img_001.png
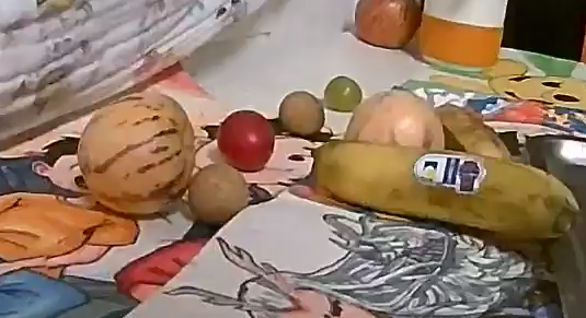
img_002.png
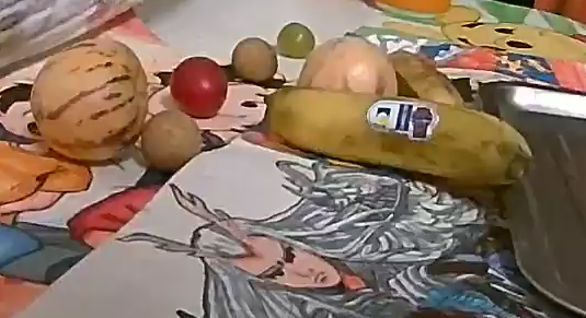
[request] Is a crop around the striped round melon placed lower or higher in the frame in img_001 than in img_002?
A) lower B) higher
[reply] A) lower
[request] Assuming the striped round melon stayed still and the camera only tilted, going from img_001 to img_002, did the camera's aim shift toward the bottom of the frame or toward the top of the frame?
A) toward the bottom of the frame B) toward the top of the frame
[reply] A) toward the bottom of the frame
